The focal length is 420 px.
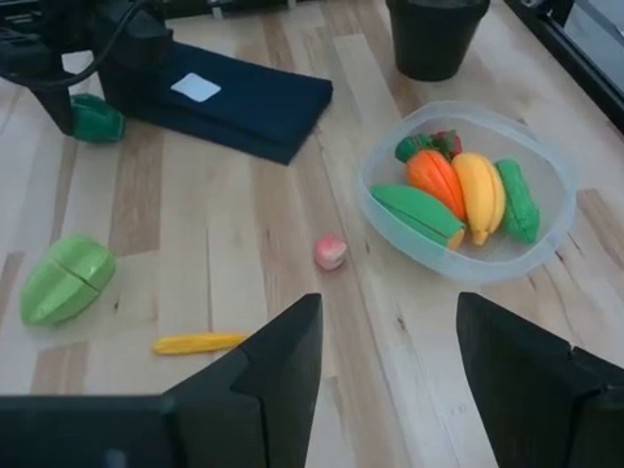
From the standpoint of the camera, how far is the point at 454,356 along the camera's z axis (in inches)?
12.25

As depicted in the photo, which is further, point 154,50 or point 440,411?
point 154,50

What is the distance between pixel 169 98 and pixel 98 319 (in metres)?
0.261

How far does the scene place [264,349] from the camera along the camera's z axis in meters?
0.074

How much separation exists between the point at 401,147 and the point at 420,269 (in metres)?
0.116

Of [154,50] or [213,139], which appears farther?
[213,139]

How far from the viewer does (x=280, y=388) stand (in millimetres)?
67

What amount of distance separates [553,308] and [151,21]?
16.94 inches

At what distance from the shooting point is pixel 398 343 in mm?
322

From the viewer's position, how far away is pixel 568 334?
31.2 centimetres

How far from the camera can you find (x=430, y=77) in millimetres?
500

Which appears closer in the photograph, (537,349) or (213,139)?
(537,349)

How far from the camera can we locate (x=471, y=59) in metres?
0.527

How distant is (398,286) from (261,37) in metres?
0.417

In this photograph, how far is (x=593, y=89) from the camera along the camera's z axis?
1.524 feet

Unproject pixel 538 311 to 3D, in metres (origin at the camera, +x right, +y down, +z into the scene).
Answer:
(0.184, 0.063, 0.325)

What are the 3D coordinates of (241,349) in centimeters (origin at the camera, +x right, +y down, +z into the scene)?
(-1.2, 2.0, 7.6)
